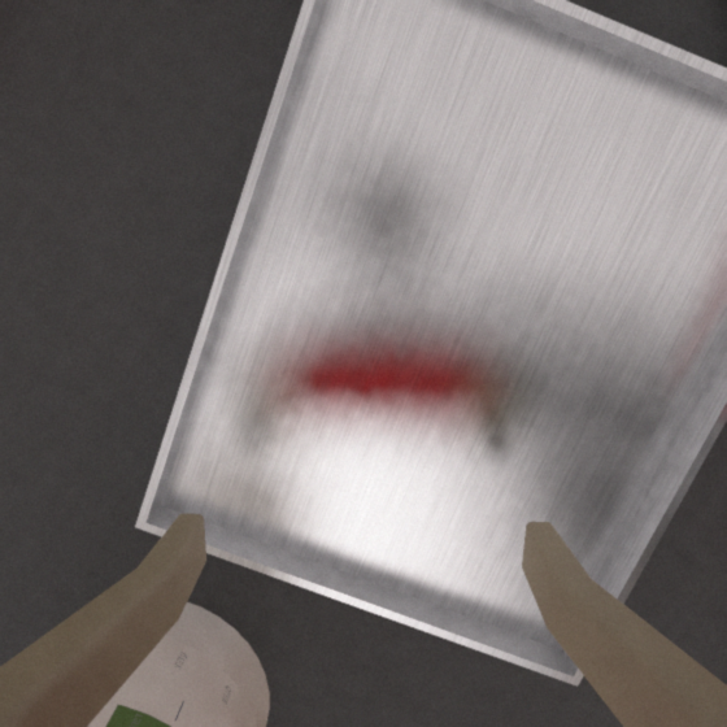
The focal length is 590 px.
Prompt: Which is nearer to the camera, would you say: the surface at (x=314, y=692) or the tray seen at (x=461, y=314)?
Response: Looks like the tray seen at (x=461, y=314).

Prompt: Let me know the depth of the surface at (x=416, y=587).
Response: It's about 160 millimeters away.

Prompt: what is distance of the surface at (x=353, y=222) to the camera
Response: It's 139 millimeters away.

Prompt: Does the camera see the surface at (x=455, y=83) from a shorter distance than the surface at (x=165, y=493)? (yes/no)
Response: Yes

